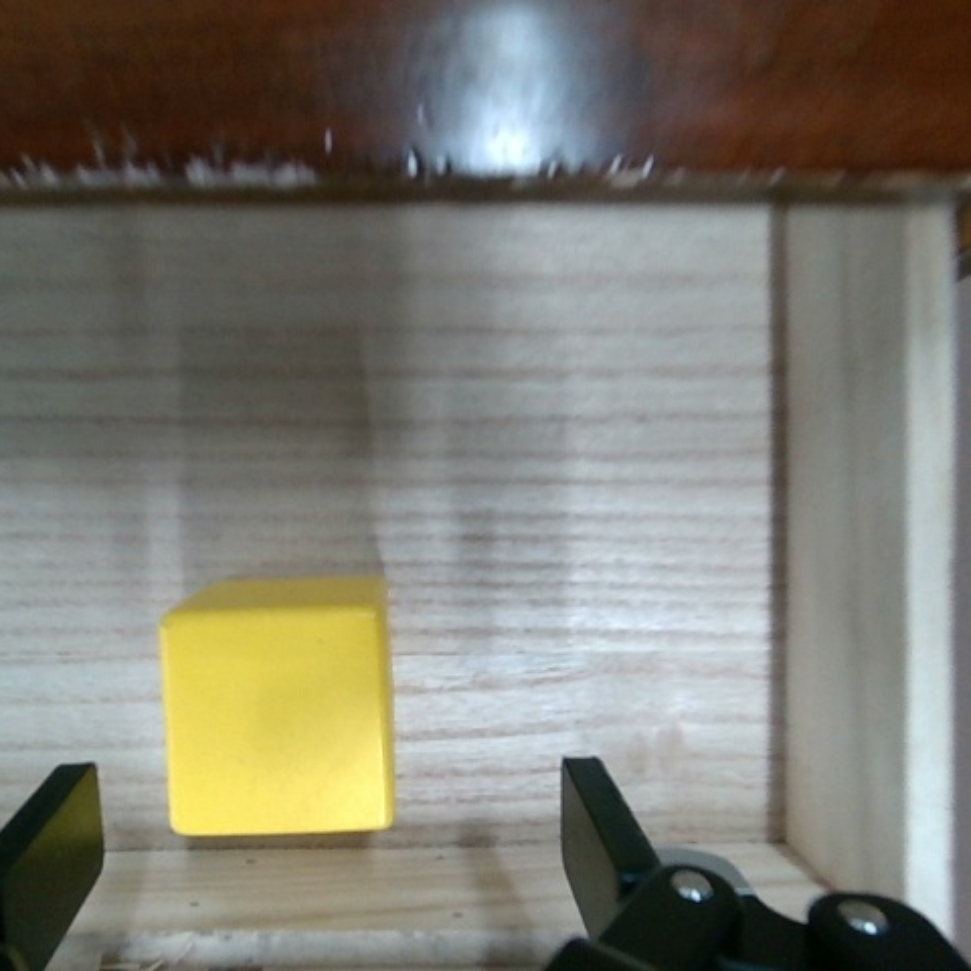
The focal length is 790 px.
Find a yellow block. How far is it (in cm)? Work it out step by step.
Location: (278, 666)
Edge pixels: (166, 710), (390, 702)
Size in the image = √((390 - 166)² + (710 - 702)²) = 224 px
Actual size ≈ 4.8 cm
Distance from the camera = focal length × actual size / size in the image = 790 × 4.8 / 224 = 16.9 cm
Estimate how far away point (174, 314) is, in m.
0.21
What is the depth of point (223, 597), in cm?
18.5
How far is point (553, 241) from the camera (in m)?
0.21
